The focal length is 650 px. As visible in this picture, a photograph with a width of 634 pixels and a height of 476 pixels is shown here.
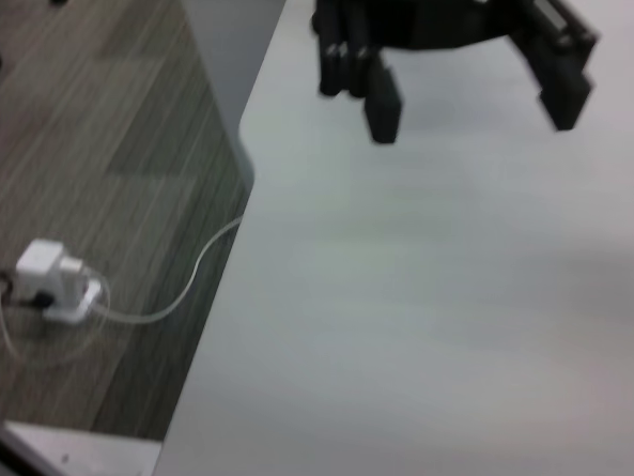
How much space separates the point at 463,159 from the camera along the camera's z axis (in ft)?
1.255

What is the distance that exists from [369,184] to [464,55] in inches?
5.44

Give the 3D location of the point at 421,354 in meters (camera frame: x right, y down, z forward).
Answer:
(0.049, 0.055, 0.303)

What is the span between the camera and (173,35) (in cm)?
203.2

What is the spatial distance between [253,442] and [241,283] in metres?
0.090

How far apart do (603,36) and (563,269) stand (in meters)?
0.206

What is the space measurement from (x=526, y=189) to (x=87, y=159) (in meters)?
1.531

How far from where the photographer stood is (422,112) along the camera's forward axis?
417 mm

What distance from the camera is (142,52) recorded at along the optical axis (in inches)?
78.50

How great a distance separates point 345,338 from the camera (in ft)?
1.033

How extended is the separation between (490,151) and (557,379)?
150 millimetres

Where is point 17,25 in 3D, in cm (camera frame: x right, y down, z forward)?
(-102.0, -72.6, 223.2)

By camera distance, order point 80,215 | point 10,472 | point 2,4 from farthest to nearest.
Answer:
1. point 2,4
2. point 80,215
3. point 10,472

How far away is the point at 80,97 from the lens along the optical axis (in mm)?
1892

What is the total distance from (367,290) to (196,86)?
1618 mm

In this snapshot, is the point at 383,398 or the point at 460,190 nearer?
the point at 383,398

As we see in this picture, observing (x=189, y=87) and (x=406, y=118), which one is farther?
(x=189, y=87)

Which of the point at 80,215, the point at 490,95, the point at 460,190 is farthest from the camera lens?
the point at 80,215

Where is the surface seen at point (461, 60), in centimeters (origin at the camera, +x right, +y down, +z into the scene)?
(9.9, -12.2, 44.6)

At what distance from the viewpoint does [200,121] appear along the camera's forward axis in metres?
1.736

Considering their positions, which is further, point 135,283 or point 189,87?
point 189,87

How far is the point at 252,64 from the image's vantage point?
86.5cm

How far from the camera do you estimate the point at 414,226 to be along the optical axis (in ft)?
1.165
